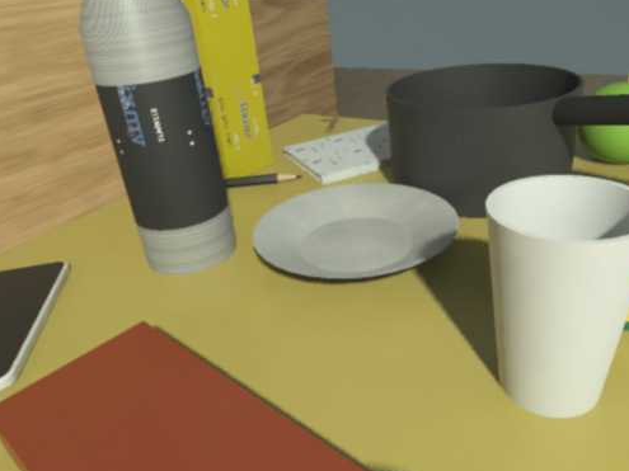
### Pick the nearer of the cup at column 564, row 283 and the plate at column 356, row 230.
A. the plate
B. the cup
B

### How far back from the lens is the spot at column 506, row 103?
A. 192.4 centimeters
B. 56.3 centimeters
C. 104.0 centimeters
D. 30.4 centimeters
B

### What's the z-distance of the spot at column 70, row 14 from the camera?
A. 181.2 centimeters
B. 112.7 centimeters
C. 70.0 centimeters
D. 291.5 centimeters
C

